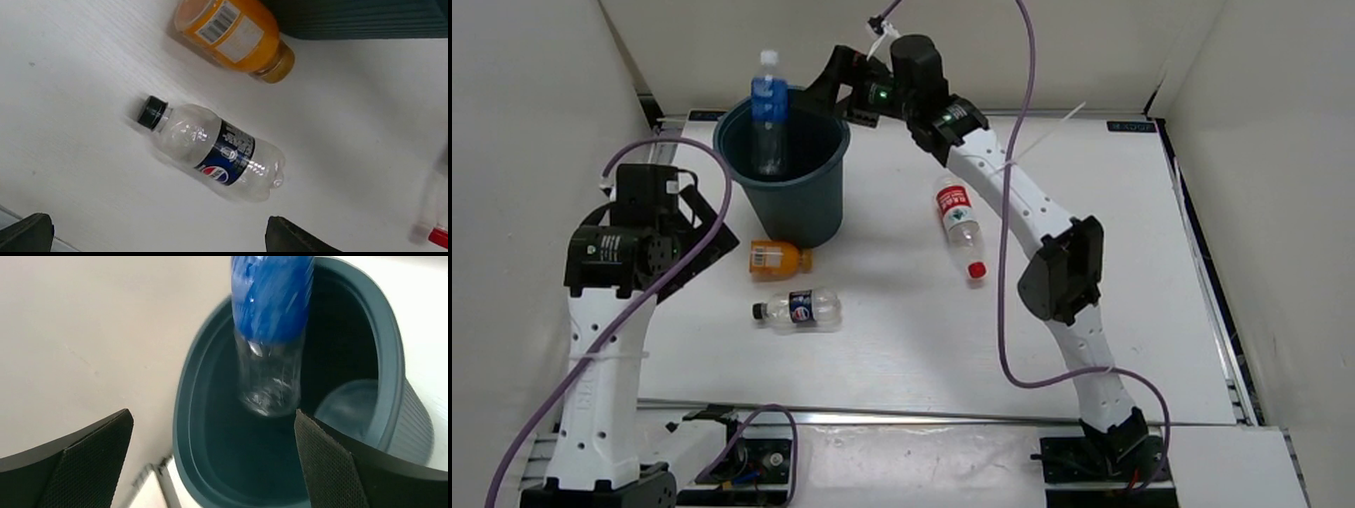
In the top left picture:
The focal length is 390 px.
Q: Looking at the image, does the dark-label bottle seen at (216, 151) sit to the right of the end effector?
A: yes
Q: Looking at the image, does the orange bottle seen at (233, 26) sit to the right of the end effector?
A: yes
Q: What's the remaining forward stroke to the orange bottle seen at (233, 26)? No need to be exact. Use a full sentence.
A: The along-axis distance from the fingertips to the orange bottle seen at (233, 26) works out to 23cm.
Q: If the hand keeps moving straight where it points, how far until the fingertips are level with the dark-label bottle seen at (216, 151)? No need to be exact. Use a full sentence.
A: In the pointing direction, the distance still to close between the jaws and the dark-label bottle seen at (216, 151) is 17cm.
